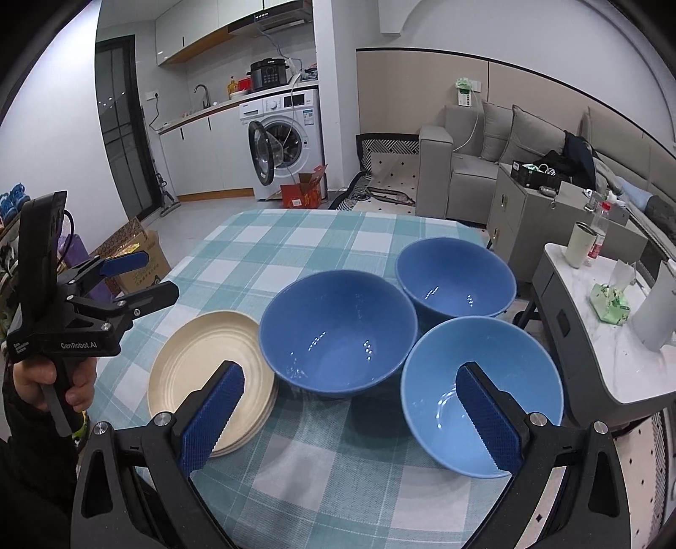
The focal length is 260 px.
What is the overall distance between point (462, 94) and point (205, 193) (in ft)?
8.043

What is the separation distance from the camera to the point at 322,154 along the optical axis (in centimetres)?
160.8

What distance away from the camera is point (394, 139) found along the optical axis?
185.5 cm

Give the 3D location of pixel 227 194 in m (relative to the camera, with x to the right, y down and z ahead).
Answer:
(-1.148, -0.913, 2.098)

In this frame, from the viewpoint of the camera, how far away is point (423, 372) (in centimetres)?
23.9

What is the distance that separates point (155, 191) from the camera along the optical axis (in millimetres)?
1957

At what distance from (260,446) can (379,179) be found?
7.252 feet

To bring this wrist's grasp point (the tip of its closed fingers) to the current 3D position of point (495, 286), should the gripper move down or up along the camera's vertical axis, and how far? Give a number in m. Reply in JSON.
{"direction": "up", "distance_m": 0.044}

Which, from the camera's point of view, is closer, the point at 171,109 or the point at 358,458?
the point at 358,458

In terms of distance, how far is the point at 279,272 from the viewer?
48.0cm

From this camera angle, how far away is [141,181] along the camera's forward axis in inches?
69.93

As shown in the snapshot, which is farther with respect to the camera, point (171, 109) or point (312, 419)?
point (171, 109)

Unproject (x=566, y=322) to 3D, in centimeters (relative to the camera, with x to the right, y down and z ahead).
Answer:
(58.0, 8.1, 51.4)

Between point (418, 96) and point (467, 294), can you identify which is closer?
point (467, 294)

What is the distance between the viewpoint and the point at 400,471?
0.219 m

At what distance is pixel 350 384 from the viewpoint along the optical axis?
289 millimetres

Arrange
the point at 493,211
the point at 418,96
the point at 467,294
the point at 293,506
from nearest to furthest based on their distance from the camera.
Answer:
the point at 293,506
the point at 467,294
the point at 493,211
the point at 418,96

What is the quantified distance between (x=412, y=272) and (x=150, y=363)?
17.62 inches

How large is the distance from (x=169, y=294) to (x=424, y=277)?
1.091 feet

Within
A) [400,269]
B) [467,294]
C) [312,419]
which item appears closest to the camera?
[312,419]

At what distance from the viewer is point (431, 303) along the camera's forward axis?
0.376 m

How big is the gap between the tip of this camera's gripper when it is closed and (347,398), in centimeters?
18.4

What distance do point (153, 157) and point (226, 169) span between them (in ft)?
3.124

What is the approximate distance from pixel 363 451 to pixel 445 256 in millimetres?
299

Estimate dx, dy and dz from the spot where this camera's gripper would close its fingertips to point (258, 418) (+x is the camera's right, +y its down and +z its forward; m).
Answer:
(-0.094, 0.092, 0.100)

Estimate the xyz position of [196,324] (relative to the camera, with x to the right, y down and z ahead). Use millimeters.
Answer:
(-225, 48, 329)

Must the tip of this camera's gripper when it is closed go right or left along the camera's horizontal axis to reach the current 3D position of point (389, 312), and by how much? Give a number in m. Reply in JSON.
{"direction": "right", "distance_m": 0.046}
